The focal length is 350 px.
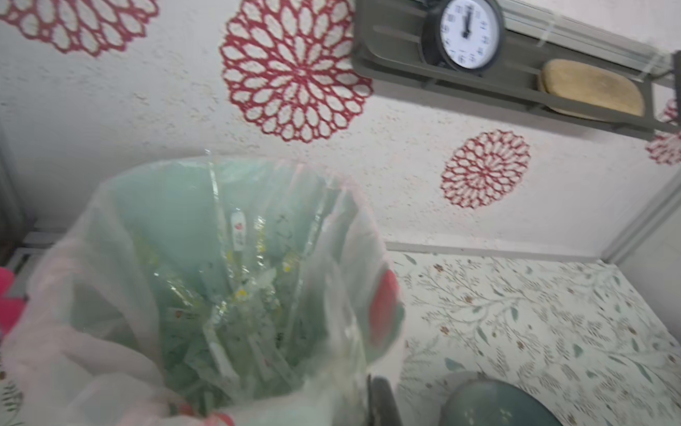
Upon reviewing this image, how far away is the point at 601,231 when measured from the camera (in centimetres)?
75.7

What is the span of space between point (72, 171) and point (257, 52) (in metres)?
0.319

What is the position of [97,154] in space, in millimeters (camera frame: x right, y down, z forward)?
(-338, -78, 525)

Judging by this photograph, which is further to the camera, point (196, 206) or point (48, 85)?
point (48, 85)

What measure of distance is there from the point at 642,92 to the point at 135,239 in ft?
2.197

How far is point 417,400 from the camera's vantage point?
46.6cm

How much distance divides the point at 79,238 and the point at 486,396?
487 millimetres

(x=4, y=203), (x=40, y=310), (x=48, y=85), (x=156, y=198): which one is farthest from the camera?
(x=4, y=203)

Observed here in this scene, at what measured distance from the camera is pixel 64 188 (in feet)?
1.823

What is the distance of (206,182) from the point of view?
0.329 m

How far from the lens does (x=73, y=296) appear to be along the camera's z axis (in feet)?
0.716

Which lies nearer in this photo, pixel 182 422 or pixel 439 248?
pixel 182 422

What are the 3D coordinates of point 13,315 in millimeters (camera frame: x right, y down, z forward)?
(-347, 102, 414)

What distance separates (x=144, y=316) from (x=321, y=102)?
0.331 m

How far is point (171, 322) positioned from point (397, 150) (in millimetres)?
383

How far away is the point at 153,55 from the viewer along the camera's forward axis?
1.470ft

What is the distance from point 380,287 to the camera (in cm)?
27.9

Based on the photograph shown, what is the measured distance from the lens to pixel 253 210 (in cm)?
35.1

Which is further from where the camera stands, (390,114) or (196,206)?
(390,114)

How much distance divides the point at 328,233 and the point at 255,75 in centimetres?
25.3

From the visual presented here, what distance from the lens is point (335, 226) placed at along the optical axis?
33.4cm

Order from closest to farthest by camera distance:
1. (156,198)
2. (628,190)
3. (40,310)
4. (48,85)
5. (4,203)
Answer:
(40,310)
(156,198)
(48,85)
(4,203)
(628,190)

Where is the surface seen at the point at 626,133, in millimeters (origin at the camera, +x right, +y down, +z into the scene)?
(414, -108, 460)
